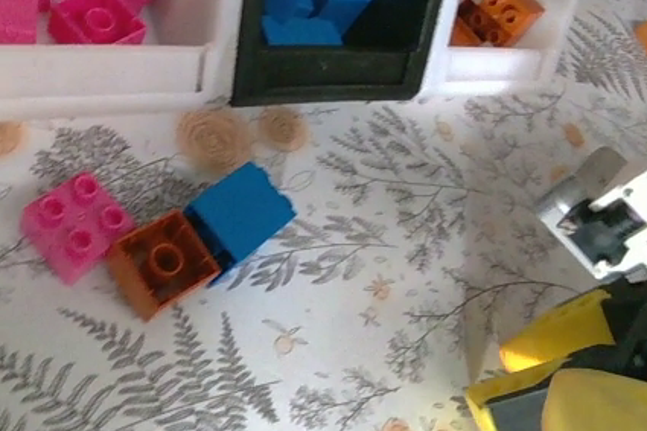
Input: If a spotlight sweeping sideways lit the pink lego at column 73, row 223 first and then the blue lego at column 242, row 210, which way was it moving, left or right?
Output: Right
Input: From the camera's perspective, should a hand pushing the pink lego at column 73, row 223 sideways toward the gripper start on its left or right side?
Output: Left
